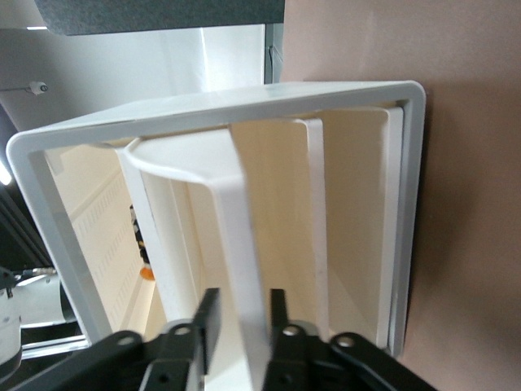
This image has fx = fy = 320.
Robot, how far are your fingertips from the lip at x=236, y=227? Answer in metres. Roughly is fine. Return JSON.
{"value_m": 0.06}
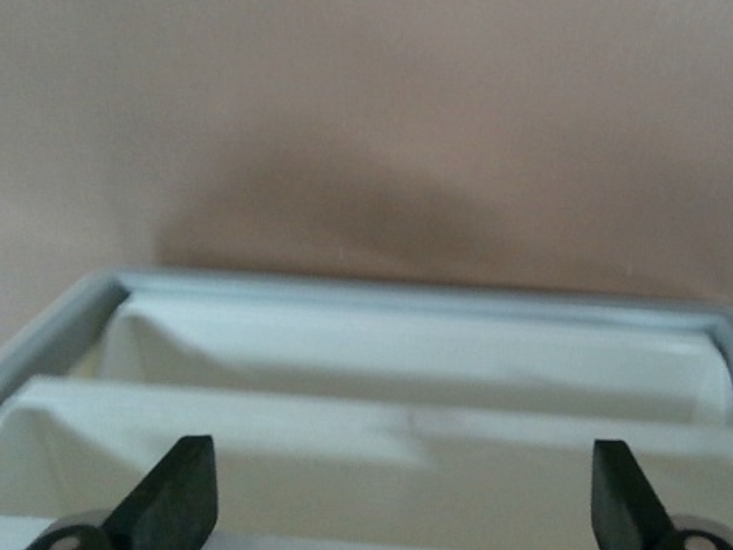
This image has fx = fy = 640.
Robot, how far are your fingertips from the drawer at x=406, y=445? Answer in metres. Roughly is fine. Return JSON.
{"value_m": 0.04}
